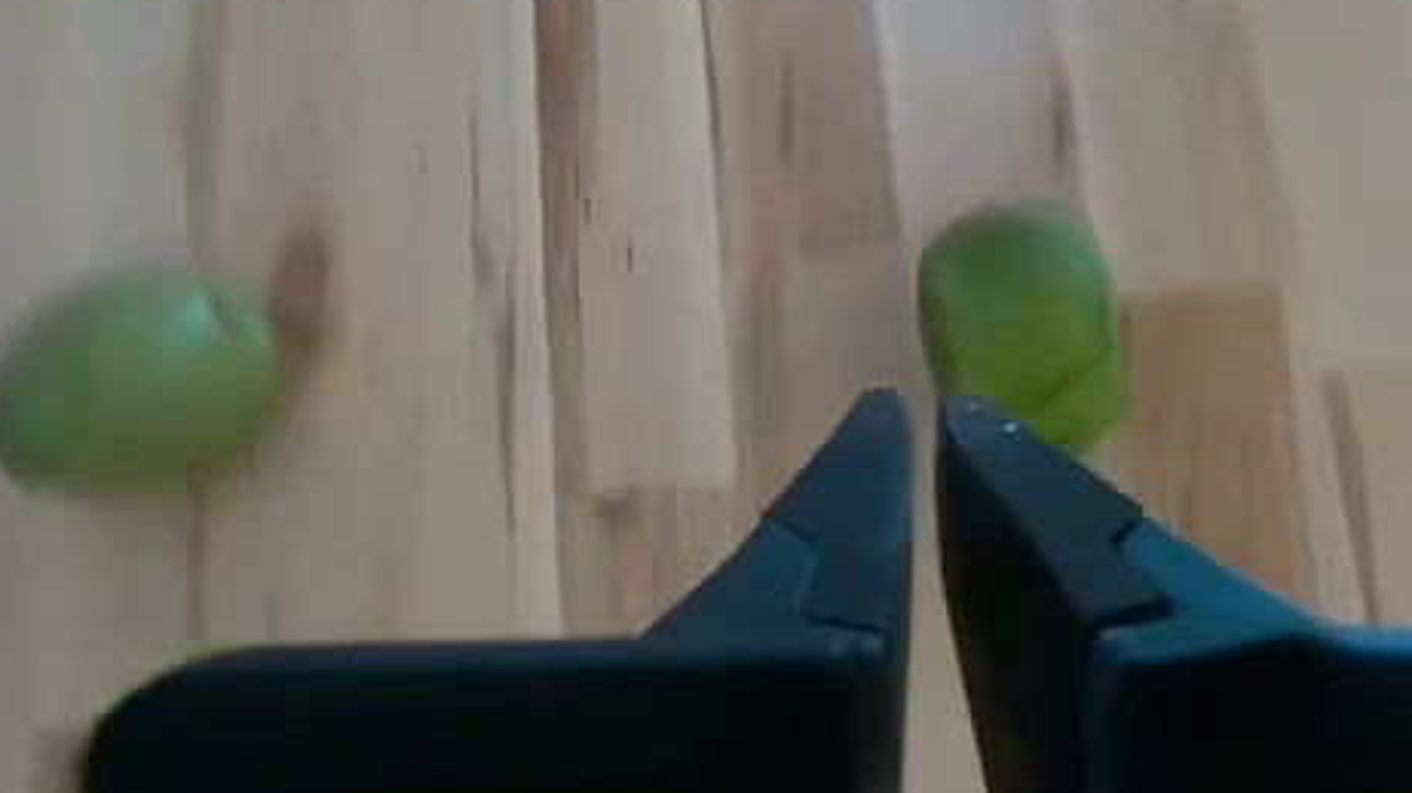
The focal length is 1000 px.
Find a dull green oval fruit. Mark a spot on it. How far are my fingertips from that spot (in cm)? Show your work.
Where the fingertips would meet: pixel (938, 430), depth ≈ 10.9 cm
Dull green oval fruit: pixel (133, 381), depth ≈ 20.8 cm
Forward = object depth - fingertip depth = 20.8 - 10.9 = 9.9 cm
Right of the fingertips ≈ -16.1 cm
Down from the fingertips ≈ 0.7 cm
Straight-line distance = √(forward² + right² + down²) = √(9.9² + (-16.1)² + 0.7²) = 18.9 cm
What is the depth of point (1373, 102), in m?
0.23
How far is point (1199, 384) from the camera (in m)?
0.22
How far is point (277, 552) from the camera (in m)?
0.24
